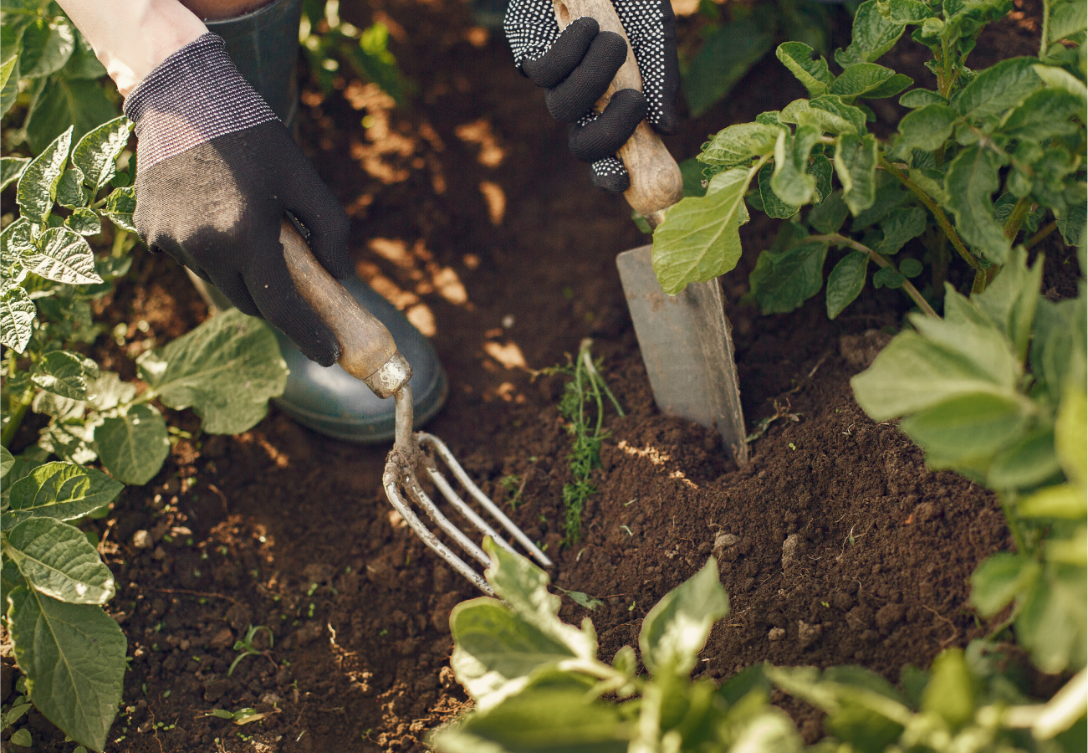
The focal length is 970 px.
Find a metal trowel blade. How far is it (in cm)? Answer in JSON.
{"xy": [686, 348], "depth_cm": 63.2}
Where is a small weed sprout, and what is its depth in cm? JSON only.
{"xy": [582, 432], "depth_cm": 66.9}
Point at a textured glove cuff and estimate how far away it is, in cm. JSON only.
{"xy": [192, 101], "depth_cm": 54.5}
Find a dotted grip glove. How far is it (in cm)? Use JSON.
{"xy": [232, 191], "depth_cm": 52.9}
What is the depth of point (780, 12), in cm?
76.9
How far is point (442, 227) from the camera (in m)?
0.823
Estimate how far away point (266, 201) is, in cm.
53.8
